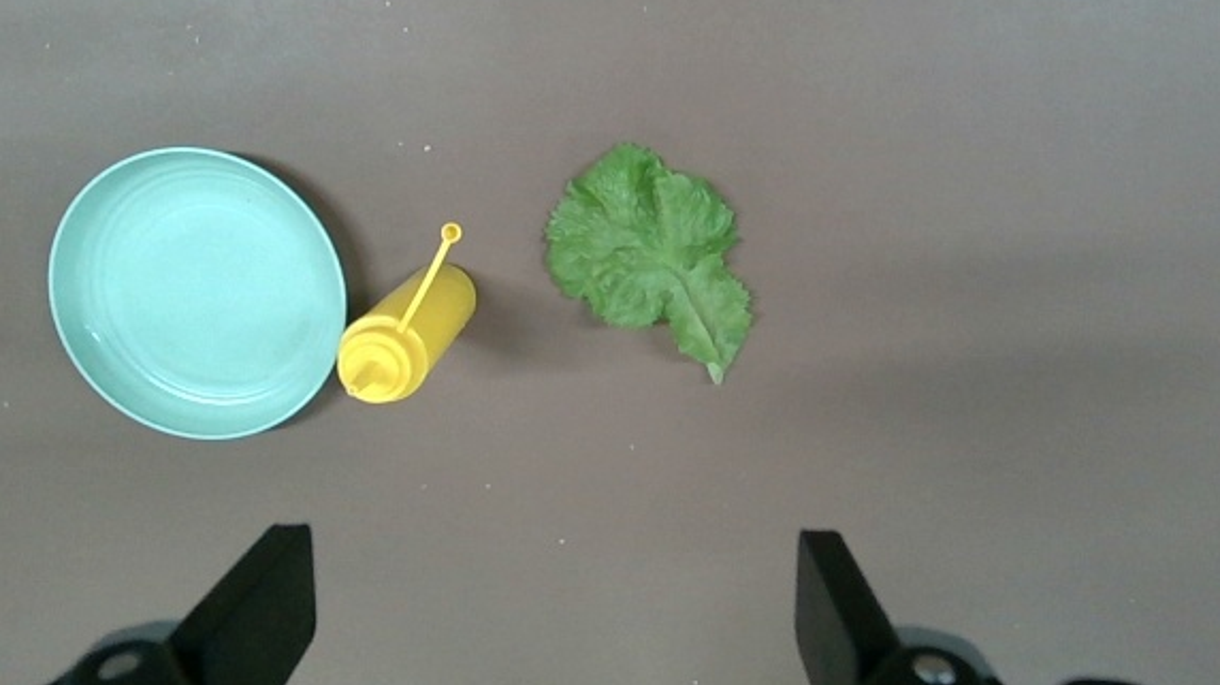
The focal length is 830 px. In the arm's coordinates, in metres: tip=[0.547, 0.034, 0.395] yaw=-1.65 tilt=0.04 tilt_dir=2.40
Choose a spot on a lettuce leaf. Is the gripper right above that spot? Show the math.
Lettuce leaf: pixel (638, 233)
Spot straight below the gripper: (611, 251)
Gap right in the image ≈ 0.018 m
Gap up in the image ≈ 0.012 m
Image right, in the arm's axes = (cos(yaw), sin(yaw)) = (cos(-1.65), sin(-1.65)) = (-0.079, -0.997)
Image up, in the arm's axes = (-sin(yaw), cos(yaw)) = (0.997, -0.079)
Move = gap right * image right + gap up * image up = 0.018 * (-0.079, -0.997) + 0.012 * (0.997, -0.079) = (0.011, -0.019) m
New position = tip + move = (0.547, 0.034) + (0.011, -0.019) = (0.558, 0.015) m
Distance to move = sqrt(0.011^2 + (-0.019)^2) = 0.022 m
Lined up (within 0.02 m)? 0.022 >= 0.02, so no
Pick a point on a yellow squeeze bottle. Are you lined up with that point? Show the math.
Yellow squeeze bottle: pixel (395, 342)
Spot straight below the gripper: (611, 251)
Gap right in the image ≈ -0.104 m
Gap up in the image ≈ -0.023 m
Image right, in the arm's axes = (cos(yaw), sin(yaw)) = (cos(-1.65), sin(-1.65)) = (-0.079, -0.997)
Image up, in the arm's axes = (-sin(yaw), cos(yaw)) = (0.997, -0.079)
Move = gap right * image right + gap up * image up = -0.104 * (-0.079, -0.997) + (-0.023) * (0.997, -0.079) = (-0.015, 0.106) m
New position = tip + move = (0.547, 0.034) + (-0.015, 0.106) = (0.532, 0.140) m
Distance to move = sqrt((-0.015)^2 + 0.106^2) = 0.107 m
Lined up (within 0.02 m)? 0.107 >= 0.02, so no
